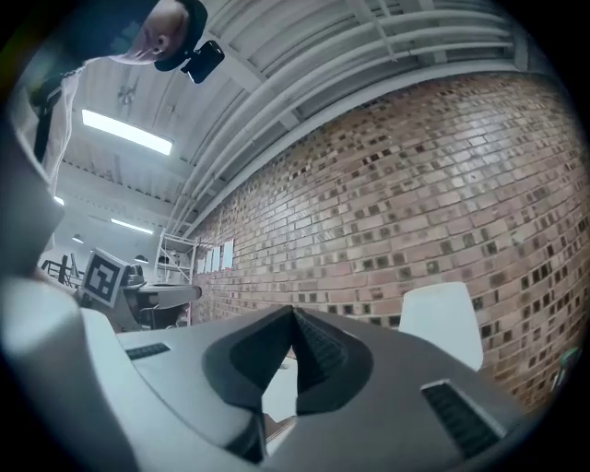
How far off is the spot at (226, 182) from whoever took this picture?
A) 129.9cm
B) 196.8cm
B) 196.8cm
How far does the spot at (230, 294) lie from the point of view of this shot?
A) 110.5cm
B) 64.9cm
A) 110.5cm
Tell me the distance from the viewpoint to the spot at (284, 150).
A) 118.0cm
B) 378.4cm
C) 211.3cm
A) 118.0cm
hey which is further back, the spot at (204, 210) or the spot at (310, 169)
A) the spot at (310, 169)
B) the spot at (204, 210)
B) the spot at (204, 210)
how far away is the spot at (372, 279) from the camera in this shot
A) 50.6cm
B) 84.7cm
A) 50.6cm
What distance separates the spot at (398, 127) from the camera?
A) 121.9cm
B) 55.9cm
B) 55.9cm
